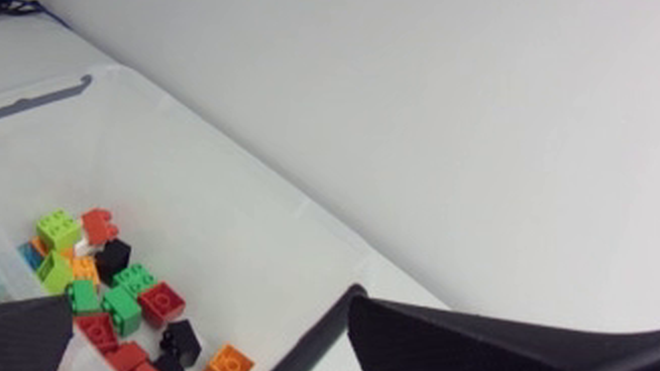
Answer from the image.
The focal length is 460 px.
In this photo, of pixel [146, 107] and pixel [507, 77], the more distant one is pixel [507, 77].
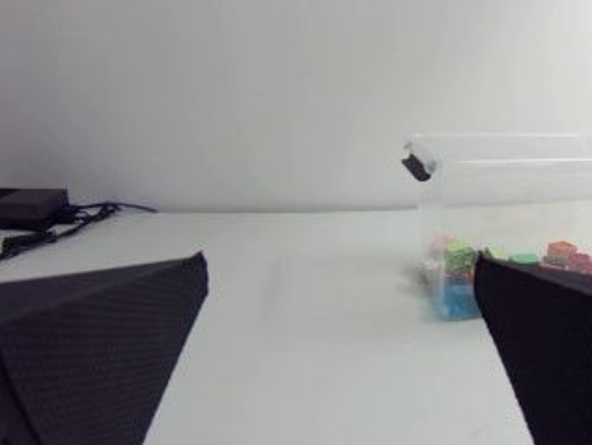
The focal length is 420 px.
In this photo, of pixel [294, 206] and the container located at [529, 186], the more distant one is pixel [294, 206].
